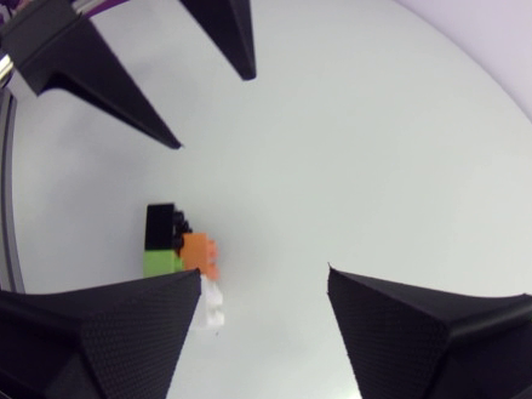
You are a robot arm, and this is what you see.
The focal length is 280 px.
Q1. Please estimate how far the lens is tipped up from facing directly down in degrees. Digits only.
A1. 26

